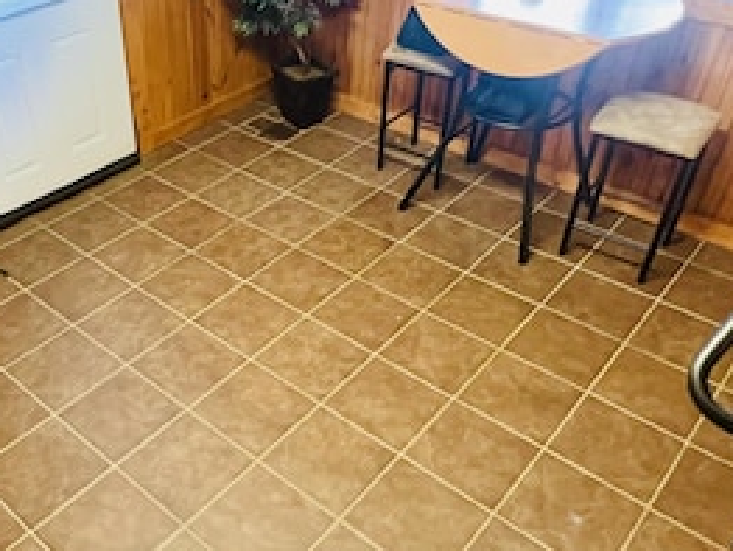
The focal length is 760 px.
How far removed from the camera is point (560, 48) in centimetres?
283

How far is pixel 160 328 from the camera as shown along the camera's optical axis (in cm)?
276

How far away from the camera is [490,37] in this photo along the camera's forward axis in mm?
2959

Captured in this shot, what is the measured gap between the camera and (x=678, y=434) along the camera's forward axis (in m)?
2.60

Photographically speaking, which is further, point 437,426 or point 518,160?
point 518,160

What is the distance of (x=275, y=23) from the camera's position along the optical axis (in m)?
3.77

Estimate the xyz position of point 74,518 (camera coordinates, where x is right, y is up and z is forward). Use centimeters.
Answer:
(-86, -71, 209)

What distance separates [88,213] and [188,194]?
484 millimetres

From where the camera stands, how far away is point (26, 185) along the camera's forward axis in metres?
3.25

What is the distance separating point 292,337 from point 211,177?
4.00ft

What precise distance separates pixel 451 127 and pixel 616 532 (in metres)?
1.94

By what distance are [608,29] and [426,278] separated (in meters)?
1.09

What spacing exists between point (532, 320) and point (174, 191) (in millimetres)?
1718

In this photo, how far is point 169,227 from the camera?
329cm

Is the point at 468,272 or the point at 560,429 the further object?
the point at 468,272

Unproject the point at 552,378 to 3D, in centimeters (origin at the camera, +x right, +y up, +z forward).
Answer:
(60, -36, 275)

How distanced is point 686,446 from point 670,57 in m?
1.56

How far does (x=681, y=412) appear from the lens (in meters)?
2.68

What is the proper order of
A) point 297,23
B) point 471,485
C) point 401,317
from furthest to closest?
point 297,23 > point 401,317 > point 471,485

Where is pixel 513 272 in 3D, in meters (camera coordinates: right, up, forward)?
(0.55, 0.01, 3.22)

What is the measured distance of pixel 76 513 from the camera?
2102 mm

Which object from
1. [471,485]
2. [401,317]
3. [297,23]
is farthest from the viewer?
[297,23]
